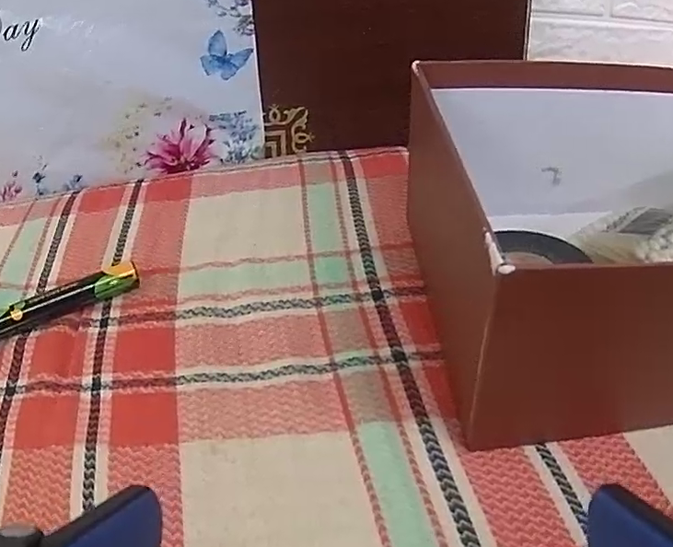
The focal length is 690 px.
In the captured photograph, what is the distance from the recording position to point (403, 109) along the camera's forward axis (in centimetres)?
51.9

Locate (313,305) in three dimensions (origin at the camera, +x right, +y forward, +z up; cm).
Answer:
(-1.2, 37.1, -1.7)

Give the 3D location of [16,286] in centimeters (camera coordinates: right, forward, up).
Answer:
(-19.6, 38.9, -0.5)

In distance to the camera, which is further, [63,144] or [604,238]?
[63,144]

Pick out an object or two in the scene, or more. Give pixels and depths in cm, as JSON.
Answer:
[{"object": "marker", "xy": [50, 308], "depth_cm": 35.8}]

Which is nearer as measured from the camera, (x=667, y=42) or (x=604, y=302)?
(x=604, y=302)

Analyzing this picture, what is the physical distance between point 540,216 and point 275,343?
0.196 m

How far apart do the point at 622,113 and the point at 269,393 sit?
0.873 ft

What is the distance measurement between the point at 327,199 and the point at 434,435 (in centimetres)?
20.5

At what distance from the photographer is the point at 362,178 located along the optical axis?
475 mm

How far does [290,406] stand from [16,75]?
12.97 inches

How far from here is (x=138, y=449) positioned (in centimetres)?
29.0

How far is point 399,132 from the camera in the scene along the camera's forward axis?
0.528 meters

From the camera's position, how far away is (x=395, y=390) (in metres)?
0.318

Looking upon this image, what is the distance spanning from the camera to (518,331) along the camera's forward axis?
0.802 feet

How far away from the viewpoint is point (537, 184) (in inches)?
16.35

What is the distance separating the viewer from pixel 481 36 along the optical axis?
0.494m

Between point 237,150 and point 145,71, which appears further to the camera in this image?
point 237,150
